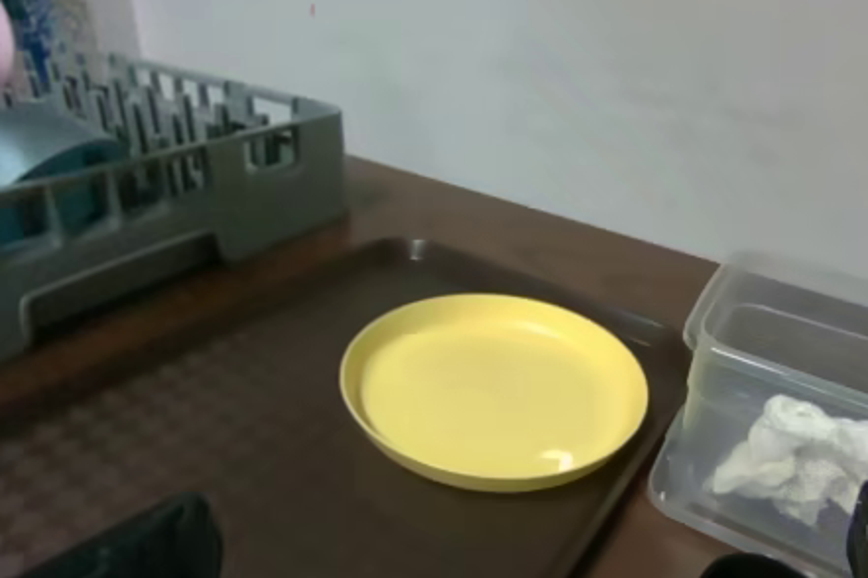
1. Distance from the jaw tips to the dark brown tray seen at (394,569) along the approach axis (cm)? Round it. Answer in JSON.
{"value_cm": 14}
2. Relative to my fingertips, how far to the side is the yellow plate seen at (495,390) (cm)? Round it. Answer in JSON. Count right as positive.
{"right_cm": -2}
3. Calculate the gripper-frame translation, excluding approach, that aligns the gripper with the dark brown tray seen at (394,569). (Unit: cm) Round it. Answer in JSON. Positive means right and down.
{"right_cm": -6, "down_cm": 15}
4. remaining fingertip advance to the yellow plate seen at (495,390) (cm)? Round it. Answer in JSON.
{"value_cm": 27}
